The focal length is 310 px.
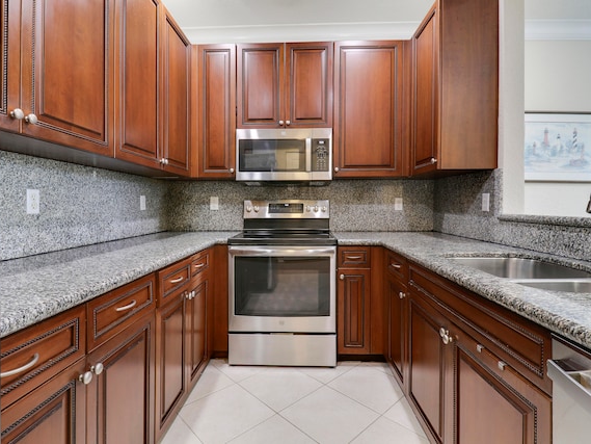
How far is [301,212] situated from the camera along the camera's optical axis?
2688 mm

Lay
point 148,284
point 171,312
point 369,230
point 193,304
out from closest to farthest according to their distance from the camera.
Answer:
point 148,284
point 171,312
point 193,304
point 369,230

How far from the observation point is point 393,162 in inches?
96.4

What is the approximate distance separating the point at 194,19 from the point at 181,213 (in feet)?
5.33

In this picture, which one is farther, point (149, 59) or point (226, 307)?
point (226, 307)

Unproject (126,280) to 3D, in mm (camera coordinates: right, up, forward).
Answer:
(-576, -198, 1047)

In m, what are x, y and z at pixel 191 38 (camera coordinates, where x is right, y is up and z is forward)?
(-0.93, 1.63, 2.77)

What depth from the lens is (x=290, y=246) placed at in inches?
84.3

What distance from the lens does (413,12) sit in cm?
257

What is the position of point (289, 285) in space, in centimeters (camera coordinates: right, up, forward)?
(-5, -44, 216)

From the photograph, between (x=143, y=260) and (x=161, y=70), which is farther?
(x=161, y=70)

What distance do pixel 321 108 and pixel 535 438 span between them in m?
2.19

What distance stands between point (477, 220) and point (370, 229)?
853 mm

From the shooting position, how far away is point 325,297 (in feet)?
7.16

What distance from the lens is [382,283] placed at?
2.20 meters

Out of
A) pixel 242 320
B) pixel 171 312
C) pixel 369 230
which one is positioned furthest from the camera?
pixel 369 230

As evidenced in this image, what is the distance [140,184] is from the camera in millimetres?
2270

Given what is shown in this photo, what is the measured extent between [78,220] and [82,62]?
0.80 metres

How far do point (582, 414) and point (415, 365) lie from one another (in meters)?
1.08

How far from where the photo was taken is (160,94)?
1.89m

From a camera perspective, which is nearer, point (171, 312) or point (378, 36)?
point (171, 312)

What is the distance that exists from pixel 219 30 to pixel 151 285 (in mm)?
2441

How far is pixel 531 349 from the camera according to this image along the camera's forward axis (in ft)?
2.56
